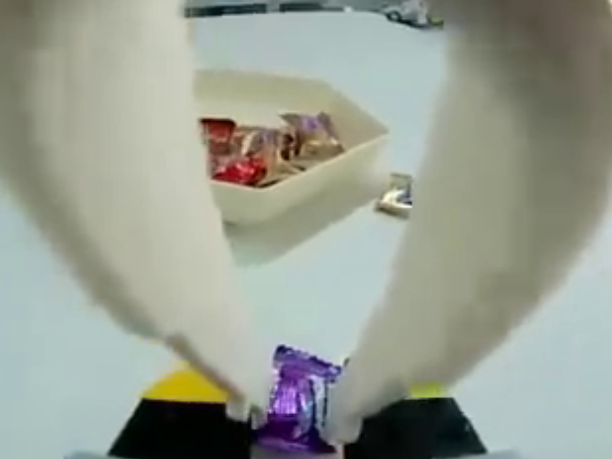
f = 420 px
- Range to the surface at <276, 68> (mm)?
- The camera is 491 millimeters from the surface at <276, 68>.
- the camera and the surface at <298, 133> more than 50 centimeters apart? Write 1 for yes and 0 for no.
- 0
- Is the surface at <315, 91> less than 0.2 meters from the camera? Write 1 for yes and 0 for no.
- 0
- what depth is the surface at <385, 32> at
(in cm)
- About 85.7 centimeters from the camera.
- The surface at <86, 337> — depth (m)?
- Maybe 0.148 meters.
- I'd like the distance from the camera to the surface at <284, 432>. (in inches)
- Roughly 4.2 inches from the viewpoint.
